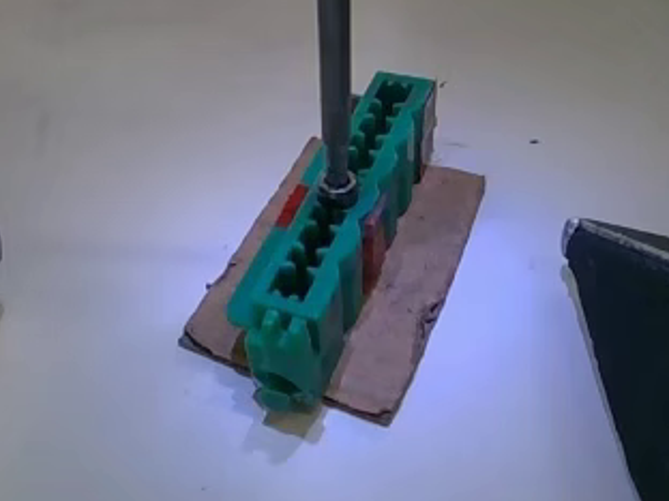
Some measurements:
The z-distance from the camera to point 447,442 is 9.8 centimeters.
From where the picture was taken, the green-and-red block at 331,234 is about 10.0 centimeters away.
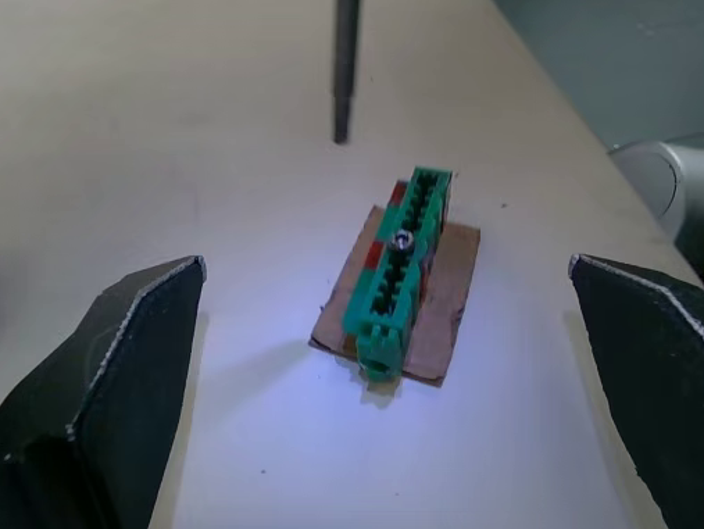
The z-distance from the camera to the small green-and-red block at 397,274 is 11.1 centimeters.
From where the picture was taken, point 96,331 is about 7.1 centimeters away.
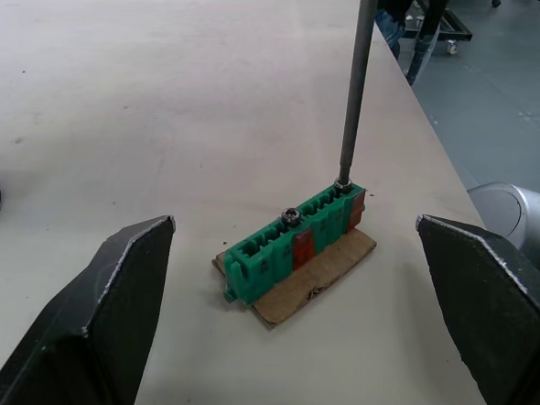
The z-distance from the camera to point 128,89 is 17.0 centimeters.
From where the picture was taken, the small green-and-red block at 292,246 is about 9.4 centimeters away.
